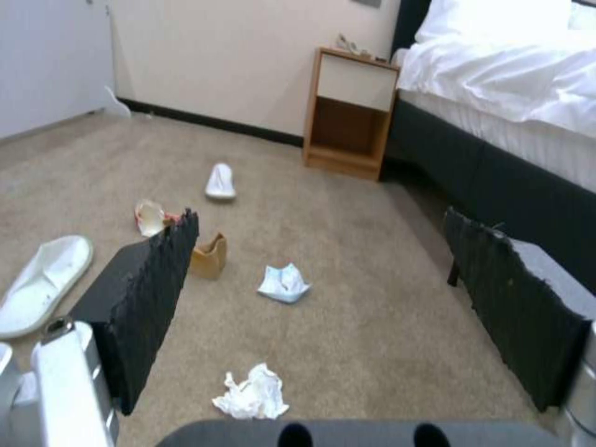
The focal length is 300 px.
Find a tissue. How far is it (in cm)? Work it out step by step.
Location: (257, 399)
Edge pixels: (214, 404), (281, 387)
Size in the image = sqrt((281 - 214)^2 + (404 - 387)^2) = 69 px
Physical size ≈ 11.3 cm
Distance = focal length * physical size / size in the image = 300 * 11.3 / 69 = 49.1 cm
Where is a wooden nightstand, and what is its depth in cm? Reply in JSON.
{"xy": [352, 87], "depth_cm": 145.7}
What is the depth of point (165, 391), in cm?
49.9
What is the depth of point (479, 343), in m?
0.742
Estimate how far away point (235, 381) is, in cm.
53.7
